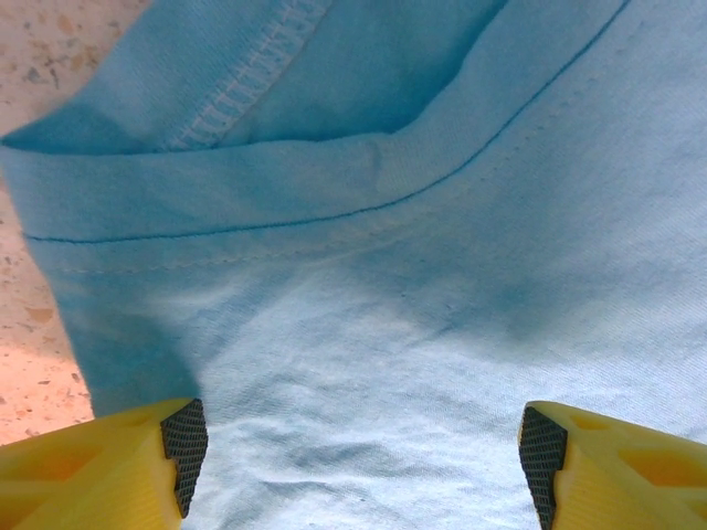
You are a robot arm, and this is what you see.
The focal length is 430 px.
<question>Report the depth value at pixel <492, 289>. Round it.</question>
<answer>10 cm</answer>
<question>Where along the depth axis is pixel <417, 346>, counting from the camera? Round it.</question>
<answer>10 cm</answer>
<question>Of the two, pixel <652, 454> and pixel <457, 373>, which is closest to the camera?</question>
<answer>pixel <652, 454></answer>
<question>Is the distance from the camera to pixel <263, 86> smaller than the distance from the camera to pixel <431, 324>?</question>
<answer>yes</answer>
